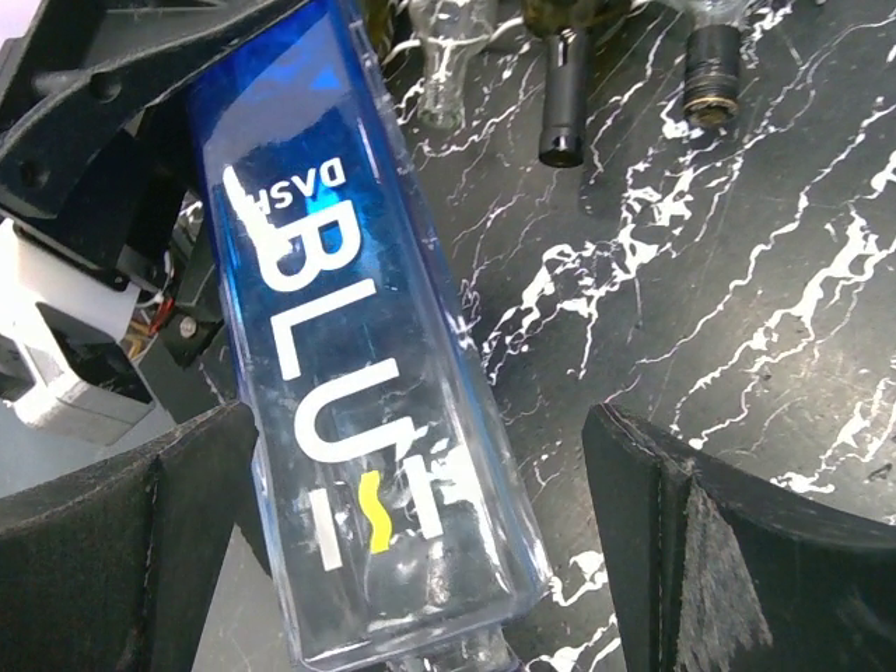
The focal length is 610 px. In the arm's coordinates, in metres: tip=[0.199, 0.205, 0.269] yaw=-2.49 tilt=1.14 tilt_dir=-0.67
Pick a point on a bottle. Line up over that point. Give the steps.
Bottle: pixel (403, 539)
Spot straight below the gripper: (419, 414)
Gap right in the image ≈ 0.002 m
Gap up in the image ≈ -0.029 m
Image right, in the arm's axes = (cos(yaw), sin(yaw)) = (cos(-2.49), sin(-2.49)) = (-0.795, -0.606)
Image up, in the arm's axes = (-sin(yaw), cos(yaw)) = (0.606, -0.795)
Move = gap right × image right + gap up × image up = 0.002 × (-0.795, -0.606) + (-0.029) × (0.606, -0.795) = (-0.019, 0.022) m
Goal = tip + move = (0.199, 0.205) + (-0.019, 0.022) = (0.180, 0.227) m
Length of the move = √((-0.019)² + 0.022²) = 0.029 m
Lined up before moving (within 0.02 m)? 0.029 ≥ 0.02, so no
